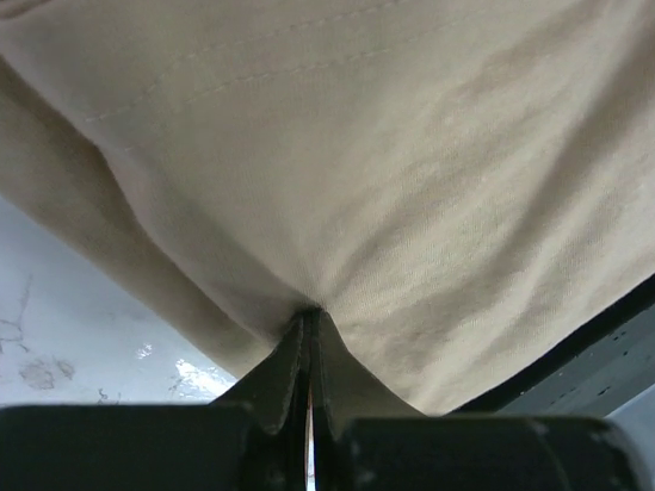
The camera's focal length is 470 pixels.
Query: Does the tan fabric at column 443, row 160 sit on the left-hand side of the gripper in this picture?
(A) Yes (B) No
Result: B
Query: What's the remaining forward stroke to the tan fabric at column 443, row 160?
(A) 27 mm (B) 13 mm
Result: A
